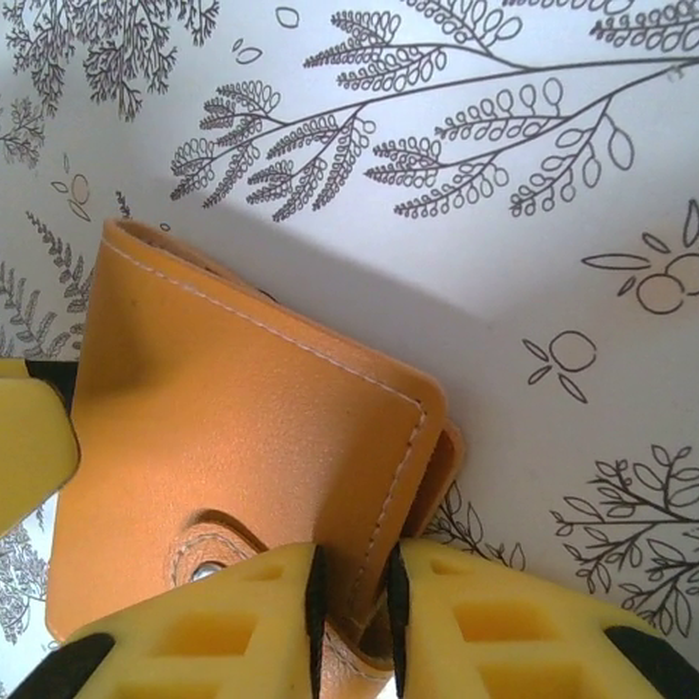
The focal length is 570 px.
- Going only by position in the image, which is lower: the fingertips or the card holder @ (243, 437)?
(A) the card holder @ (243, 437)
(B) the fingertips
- B
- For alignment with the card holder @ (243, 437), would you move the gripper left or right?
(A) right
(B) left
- B
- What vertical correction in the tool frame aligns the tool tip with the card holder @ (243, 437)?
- Up 1.9 cm
